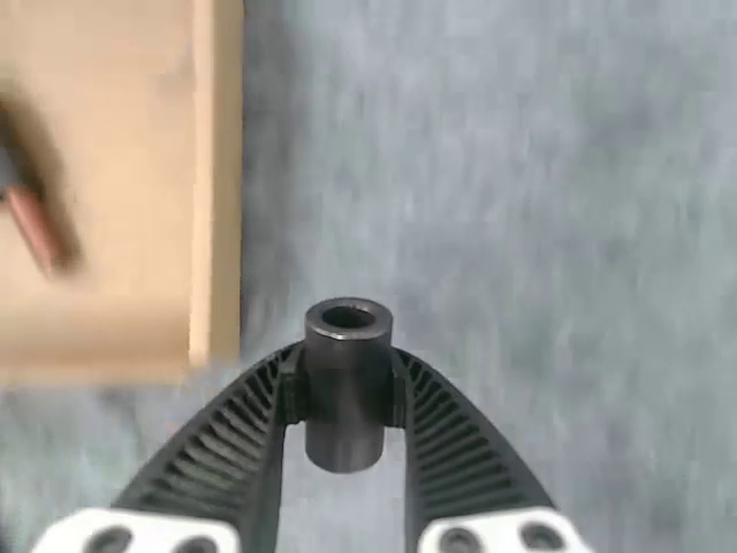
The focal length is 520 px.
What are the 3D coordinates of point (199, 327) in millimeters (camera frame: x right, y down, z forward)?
(-46, 13, 132)

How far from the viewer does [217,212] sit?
142 mm

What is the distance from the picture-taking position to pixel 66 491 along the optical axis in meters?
0.170

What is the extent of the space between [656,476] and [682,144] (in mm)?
115

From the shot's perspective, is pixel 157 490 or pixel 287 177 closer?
pixel 157 490

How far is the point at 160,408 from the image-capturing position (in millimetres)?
174

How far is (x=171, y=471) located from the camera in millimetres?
87

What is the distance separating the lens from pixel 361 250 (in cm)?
18.2

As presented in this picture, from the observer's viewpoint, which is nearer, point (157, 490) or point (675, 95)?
point (157, 490)

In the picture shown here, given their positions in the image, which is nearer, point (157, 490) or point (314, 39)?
point (157, 490)

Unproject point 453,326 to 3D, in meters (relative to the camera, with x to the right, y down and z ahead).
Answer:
(0.025, 0.017, 0.178)

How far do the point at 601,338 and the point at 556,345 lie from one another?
16mm

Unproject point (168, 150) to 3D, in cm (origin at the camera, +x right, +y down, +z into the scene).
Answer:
(-7.6, -4.5, 18.6)

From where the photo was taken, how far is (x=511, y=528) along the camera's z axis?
7.5cm

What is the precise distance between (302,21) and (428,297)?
11.3 cm

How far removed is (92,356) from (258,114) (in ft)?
0.334

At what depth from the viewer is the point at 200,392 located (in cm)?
17.5

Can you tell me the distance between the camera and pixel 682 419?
174 mm

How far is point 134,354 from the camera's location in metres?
0.176

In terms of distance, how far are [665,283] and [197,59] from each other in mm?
166

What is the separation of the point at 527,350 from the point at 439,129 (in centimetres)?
8.4
